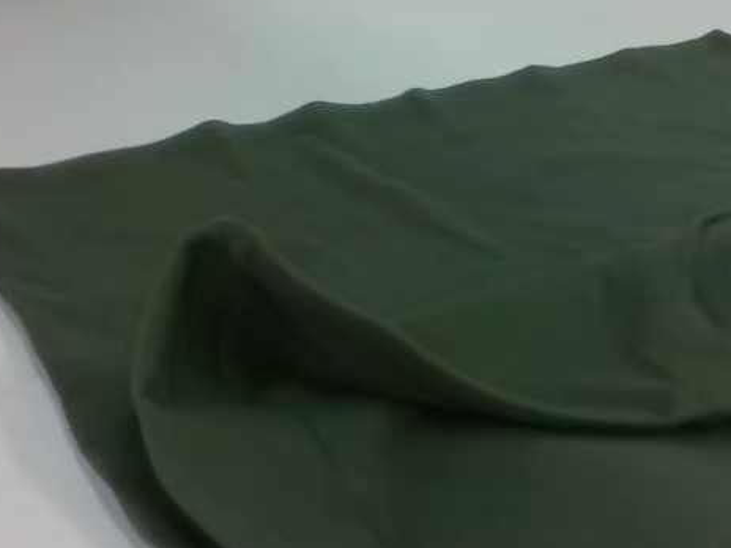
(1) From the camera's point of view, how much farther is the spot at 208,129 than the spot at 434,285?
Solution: 13.7 cm.
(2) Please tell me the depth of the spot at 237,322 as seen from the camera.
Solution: 31.8 cm.
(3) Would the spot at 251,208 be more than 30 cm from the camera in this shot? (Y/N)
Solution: Y.
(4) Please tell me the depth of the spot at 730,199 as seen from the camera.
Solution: 45.7 cm.
